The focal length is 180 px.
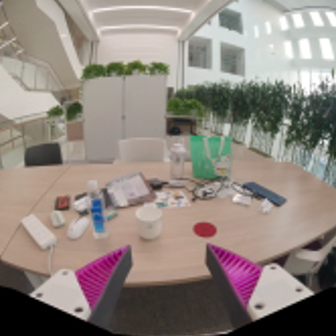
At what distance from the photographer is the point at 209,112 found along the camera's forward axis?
481.4 centimetres

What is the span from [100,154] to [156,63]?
2.06m

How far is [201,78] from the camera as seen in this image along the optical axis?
6.68 meters

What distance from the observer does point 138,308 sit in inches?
42.81

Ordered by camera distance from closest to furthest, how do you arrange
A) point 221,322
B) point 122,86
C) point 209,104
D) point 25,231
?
point 25,231
point 221,322
point 122,86
point 209,104

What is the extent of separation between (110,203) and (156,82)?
110.20 inches

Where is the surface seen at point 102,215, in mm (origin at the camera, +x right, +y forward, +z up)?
(-206, 510, -145)

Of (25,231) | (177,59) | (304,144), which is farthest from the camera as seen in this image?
(177,59)

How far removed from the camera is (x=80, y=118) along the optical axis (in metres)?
2.95

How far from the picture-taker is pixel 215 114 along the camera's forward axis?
461.4 centimetres

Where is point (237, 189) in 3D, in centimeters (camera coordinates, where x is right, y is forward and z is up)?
(39.6, 94.5, -11.7)

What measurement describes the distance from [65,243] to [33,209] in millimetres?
347

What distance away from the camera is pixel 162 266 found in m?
0.46

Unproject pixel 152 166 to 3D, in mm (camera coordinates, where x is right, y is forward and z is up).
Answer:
(-110, 1276, 8)

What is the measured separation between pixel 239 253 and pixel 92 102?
3171 millimetres

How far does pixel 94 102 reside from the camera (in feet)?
9.24

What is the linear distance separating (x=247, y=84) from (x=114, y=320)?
4348 millimetres

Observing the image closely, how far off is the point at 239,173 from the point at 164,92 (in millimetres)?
2410

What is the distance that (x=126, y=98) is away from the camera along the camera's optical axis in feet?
9.66

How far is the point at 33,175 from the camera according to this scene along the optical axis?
1064 mm

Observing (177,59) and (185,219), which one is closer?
(185,219)

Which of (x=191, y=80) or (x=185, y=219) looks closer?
(x=185, y=219)

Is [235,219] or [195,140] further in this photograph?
[195,140]
